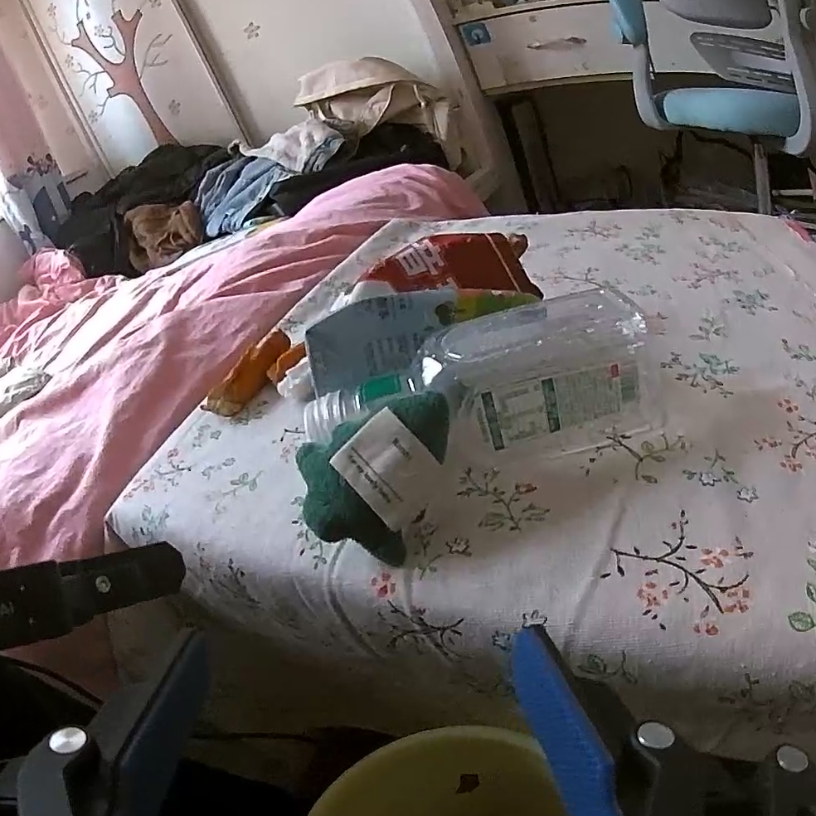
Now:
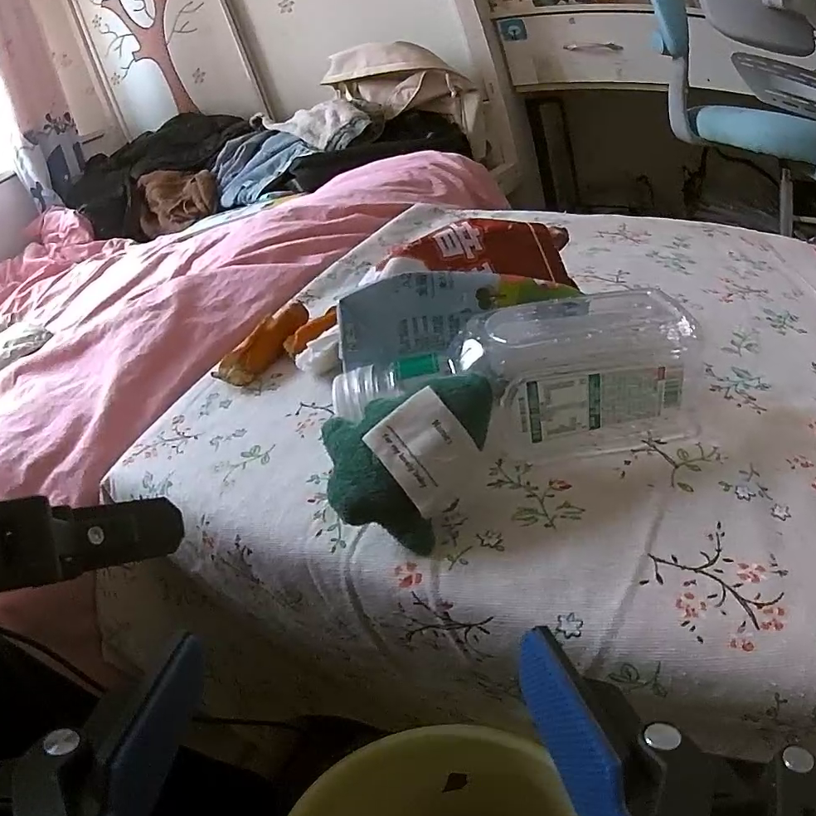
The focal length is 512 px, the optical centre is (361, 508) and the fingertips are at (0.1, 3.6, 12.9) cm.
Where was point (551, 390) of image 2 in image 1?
[506, 399]
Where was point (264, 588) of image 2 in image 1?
[261, 607]
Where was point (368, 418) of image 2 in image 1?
[335, 441]
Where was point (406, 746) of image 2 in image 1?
[414, 750]
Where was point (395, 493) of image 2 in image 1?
[363, 510]
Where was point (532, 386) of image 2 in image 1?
[487, 397]
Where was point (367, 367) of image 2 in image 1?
[335, 392]
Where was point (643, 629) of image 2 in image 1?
[605, 621]
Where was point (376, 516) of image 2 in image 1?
[350, 532]
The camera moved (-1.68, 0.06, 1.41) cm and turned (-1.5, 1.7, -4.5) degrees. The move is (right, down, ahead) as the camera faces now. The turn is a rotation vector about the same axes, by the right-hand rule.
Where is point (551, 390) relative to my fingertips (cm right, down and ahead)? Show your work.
In image 1: (506, 399)
Lens distortion: too large to triangulate
Estimated depth ≈ 18.4 cm
Right of the camera ≈ 7.3 cm
Down from the camera ≈ -4.6 cm
Offset = (right, down, depth) - fingertips = (7.3, -4.6, 18.4) - (0.1, 3.6, 12.9) = (7.2, -8.2, 5.5) cm
Between the fingers? no
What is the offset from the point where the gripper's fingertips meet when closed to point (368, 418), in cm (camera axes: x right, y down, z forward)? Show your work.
In image 1: (335, 441)
Lens distortion: small
Without the rotation = (335, 441) rotated by (1.5, -1.7, 4.5) degrees = (326, 425)
Disparity in x = 326 - 368 = -42 px
Pixels from centre = 326 - 361 = -35 px
Depth = (focal length × move right - pixels from centre × move ahead) / disparity = (512 × (-1.68) - (-35) × 1.41) / (-42) = (-860.16 - (-49.35)) / (-42) = -810.81 / (-42) = 19.3 cm
Right of the camera = (x - centre x) × depth / focal length = (368 - 361) × 19.3 / 512 = 0.3 cm
Down from the camera = (y - centre y) × depth / focal length = (418 - 508) × 19.3 / 512 = -3.4 cm
Offset = (right, down, depth) - fingertips = (0.3, -3.4, 19.3) - (0.1, 3.6, 12.9) = (0.2, -7.0, 6.4) cm
Between the fingers? no
